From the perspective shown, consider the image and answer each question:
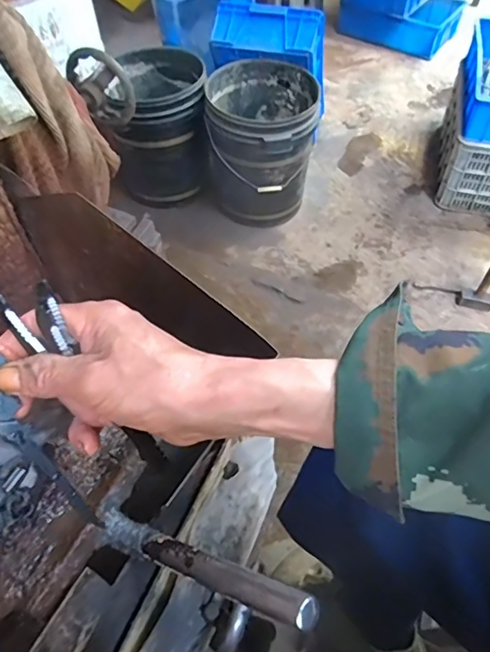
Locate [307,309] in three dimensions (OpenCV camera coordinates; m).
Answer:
(0.197, -0.053, 1.591)

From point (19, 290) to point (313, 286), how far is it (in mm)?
1211

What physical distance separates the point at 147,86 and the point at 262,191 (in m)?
0.66

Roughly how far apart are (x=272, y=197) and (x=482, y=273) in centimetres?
76.1

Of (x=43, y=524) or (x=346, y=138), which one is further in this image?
(x=346, y=138)

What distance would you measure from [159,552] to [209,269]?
54.66 inches

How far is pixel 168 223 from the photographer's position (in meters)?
1.98

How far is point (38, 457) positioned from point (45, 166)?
1.215ft

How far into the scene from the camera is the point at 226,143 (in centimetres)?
159.3

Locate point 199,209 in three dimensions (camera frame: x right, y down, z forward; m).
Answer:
(-0.181, -0.461, 1.988)

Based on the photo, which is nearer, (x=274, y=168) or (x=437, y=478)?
(x=437, y=478)

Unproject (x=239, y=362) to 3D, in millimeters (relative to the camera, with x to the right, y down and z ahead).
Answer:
(-3, 21, 286)

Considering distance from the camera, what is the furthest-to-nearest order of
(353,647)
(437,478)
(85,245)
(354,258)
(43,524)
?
(354,258) → (353,647) → (85,245) → (43,524) → (437,478)

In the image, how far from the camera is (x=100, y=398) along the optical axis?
27.3 centimetres

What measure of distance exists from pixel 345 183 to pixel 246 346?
5.634 feet

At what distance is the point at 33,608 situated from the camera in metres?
0.34

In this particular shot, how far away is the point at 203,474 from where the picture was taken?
490mm

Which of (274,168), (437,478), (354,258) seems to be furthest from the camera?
(354,258)

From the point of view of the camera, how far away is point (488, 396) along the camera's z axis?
262 millimetres

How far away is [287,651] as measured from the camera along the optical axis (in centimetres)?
104.9

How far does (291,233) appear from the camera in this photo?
184.5 centimetres

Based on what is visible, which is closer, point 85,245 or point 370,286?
point 85,245

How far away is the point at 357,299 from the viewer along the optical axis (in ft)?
5.35
